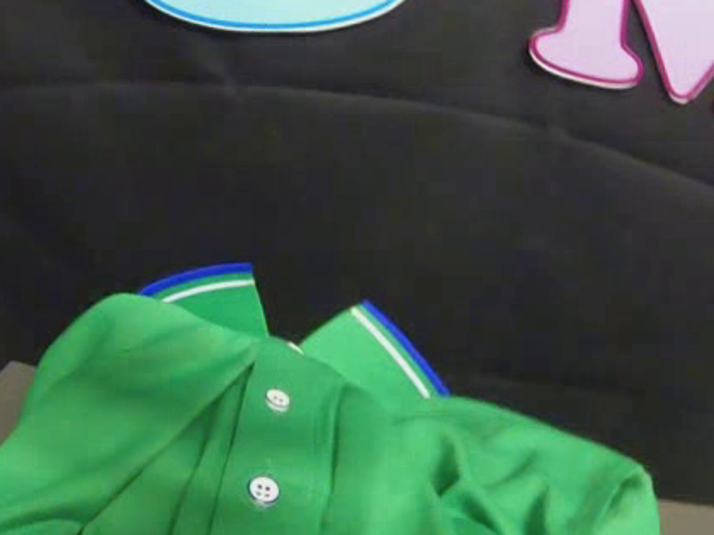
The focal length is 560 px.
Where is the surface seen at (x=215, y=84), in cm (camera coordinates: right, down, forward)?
(-13.0, -21.5, 51.9)

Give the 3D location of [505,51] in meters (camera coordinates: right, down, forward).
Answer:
(0.150, -0.239, 0.486)

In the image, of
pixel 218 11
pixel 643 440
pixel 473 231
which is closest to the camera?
pixel 218 11

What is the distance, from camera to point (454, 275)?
2.026ft

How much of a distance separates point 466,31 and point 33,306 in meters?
0.67

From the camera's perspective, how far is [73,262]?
2.080 ft

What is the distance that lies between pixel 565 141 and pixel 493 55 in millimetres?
119

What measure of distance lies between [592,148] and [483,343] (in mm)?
294

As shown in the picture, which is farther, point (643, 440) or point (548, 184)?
point (643, 440)

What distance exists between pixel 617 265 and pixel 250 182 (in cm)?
41.6

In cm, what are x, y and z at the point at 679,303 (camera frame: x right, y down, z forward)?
(39.7, 2.7, 60.1)

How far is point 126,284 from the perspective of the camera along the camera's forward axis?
65.0cm

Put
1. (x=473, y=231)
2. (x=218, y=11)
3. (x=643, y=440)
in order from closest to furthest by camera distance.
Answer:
1. (x=218, y=11)
2. (x=473, y=231)
3. (x=643, y=440)

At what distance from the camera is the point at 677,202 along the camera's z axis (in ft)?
1.77

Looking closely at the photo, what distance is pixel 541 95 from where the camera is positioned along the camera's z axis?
505 millimetres

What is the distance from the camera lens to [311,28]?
487 millimetres

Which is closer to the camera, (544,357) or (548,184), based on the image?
(548,184)

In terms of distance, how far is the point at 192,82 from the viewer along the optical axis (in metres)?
0.52

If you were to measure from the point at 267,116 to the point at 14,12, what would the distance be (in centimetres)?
31.6

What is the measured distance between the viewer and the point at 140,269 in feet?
2.09

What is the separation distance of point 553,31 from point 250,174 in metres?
0.35

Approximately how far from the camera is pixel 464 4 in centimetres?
46.4

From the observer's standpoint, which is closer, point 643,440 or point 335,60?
point 335,60
